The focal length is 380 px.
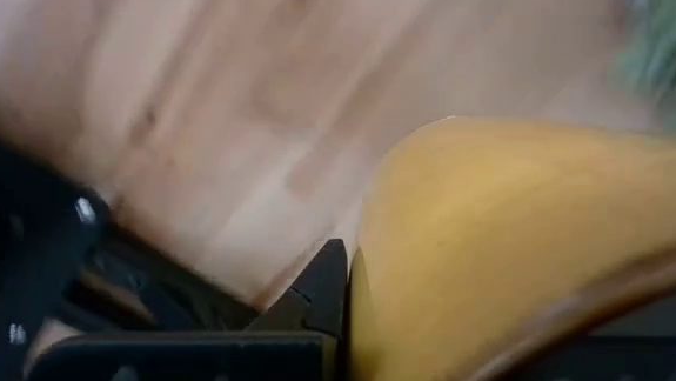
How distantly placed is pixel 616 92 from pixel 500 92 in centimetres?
6.4

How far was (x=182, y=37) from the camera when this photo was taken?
19.0 centimetres

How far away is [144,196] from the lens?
0.223 meters

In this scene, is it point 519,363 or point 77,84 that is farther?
point 77,84

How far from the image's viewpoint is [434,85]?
0.673 ft

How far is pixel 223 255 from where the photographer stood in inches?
9.47

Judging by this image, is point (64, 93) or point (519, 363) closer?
point (519, 363)

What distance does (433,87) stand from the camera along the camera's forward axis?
8.10 inches

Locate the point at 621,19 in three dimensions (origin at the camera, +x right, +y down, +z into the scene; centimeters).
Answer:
(14.4, -8.7, 19.6)

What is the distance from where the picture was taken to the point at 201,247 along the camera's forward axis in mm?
238

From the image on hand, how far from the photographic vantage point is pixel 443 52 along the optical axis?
0.199 meters

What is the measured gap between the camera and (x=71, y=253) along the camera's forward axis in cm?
21.1

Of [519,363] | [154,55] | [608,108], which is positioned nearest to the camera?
[519,363]

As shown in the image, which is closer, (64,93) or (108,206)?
(64,93)

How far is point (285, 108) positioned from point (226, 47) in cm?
4.3

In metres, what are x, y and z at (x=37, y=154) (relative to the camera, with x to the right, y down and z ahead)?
(-0.172, -0.020, 0.210)

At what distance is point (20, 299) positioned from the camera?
0.213 metres

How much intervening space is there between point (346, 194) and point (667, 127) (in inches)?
7.32

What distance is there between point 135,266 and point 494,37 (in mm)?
242

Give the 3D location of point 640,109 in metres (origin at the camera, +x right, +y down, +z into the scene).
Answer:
(0.168, -0.045, 0.215)

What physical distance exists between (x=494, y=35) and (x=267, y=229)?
6.53 inches

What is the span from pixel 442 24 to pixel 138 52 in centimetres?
15.7

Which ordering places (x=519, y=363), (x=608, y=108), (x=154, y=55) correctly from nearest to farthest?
1. (x=519, y=363)
2. (x=154, y=55)
3. (x=608, y=108)
